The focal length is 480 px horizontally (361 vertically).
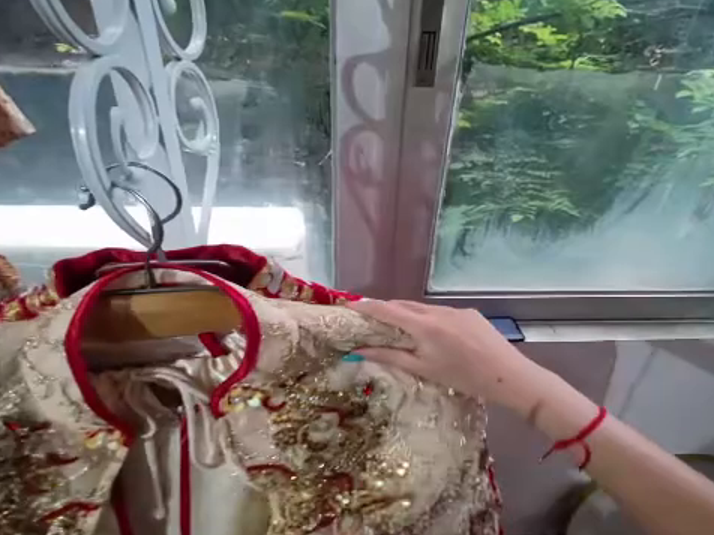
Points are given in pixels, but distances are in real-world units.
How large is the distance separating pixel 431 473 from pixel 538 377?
4.93 inches

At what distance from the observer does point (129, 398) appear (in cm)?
31.2

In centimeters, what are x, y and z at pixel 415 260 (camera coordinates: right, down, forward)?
(9.4, -1.4, 75.5)

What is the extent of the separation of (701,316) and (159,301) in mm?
980

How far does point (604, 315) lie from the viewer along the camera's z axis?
85.5 centimetres

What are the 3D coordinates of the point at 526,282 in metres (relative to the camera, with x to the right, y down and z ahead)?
(0.290, 0.034, 0.800)

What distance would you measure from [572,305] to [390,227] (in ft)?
1.31

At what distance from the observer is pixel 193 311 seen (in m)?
0.32

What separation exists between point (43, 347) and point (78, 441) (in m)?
0.09

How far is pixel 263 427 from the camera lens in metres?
0.34

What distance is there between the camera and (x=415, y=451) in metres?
0.36

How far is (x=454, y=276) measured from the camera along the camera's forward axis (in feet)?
2.61

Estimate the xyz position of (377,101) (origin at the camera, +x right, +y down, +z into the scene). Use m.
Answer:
(0.028, -0.275, 0.598)

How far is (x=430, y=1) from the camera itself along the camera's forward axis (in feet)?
1.73

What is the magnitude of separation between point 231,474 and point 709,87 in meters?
2.38

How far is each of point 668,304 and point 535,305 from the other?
0.892 ft

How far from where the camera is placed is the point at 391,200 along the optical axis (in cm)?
68.1

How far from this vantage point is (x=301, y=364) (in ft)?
1.06
